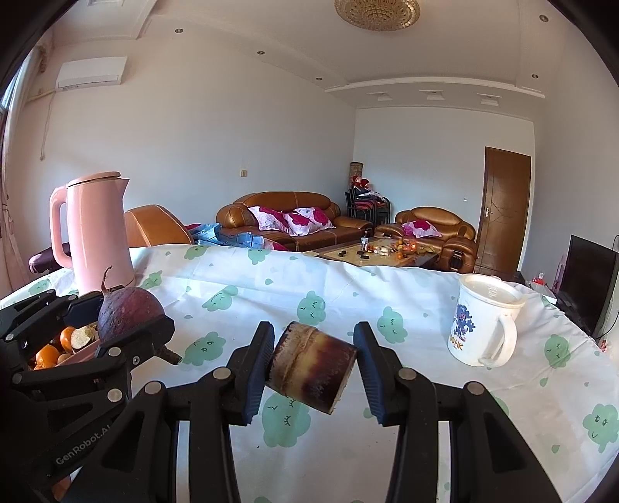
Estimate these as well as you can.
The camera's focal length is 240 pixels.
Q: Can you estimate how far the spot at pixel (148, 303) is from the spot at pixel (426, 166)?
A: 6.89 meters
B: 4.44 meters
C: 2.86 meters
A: B
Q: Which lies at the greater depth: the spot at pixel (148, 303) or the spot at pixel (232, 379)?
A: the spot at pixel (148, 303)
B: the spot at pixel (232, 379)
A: A
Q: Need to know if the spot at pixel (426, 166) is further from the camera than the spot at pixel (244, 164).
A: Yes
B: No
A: A
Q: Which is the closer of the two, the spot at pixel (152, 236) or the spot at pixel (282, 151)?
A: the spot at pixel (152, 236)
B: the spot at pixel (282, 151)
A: A
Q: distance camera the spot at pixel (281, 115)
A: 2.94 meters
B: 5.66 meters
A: A
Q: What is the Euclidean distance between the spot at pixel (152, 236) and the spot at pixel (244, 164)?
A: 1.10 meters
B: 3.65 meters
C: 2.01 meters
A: C
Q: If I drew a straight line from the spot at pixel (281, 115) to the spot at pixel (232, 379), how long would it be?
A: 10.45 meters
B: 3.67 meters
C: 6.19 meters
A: B
